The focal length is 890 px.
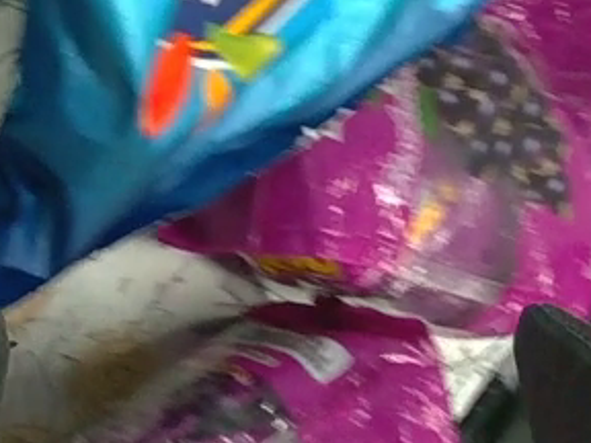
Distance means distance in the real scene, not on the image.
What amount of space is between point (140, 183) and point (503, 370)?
25.4 cm

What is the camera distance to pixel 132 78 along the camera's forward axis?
0.134 m

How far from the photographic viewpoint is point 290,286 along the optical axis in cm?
26.4

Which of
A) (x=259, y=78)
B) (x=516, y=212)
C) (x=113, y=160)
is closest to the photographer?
(x=113, y=160)

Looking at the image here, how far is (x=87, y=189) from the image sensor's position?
15.0 cm

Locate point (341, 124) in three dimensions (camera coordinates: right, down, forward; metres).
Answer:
(0.011, -0.024, 0.220)

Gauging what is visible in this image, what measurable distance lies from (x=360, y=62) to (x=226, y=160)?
4.0 centimetres

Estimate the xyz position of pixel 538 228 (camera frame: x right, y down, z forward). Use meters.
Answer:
(0.074, 0.002, 0.271)

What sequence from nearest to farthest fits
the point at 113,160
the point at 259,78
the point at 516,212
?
the point at 113,160 < the point at 259,78 < the point at 516,212

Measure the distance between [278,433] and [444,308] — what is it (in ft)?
0.240

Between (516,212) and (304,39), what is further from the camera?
(516,212)

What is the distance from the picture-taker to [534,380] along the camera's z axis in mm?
143

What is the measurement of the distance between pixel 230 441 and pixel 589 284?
0.142 meters

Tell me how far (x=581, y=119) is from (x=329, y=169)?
12.8 cm

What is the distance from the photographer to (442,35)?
0.761ft

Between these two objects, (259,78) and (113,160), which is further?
(259,78)

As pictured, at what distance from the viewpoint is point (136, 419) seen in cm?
20.4

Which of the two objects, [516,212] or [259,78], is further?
[516,212]

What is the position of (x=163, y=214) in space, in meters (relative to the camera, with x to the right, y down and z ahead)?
(-0.027, -0.002, 0.178)

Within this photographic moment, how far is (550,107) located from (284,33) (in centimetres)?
13.3

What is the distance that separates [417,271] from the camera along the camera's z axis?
0.238 meters

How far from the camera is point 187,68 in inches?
5.81

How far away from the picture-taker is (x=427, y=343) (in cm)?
23.2
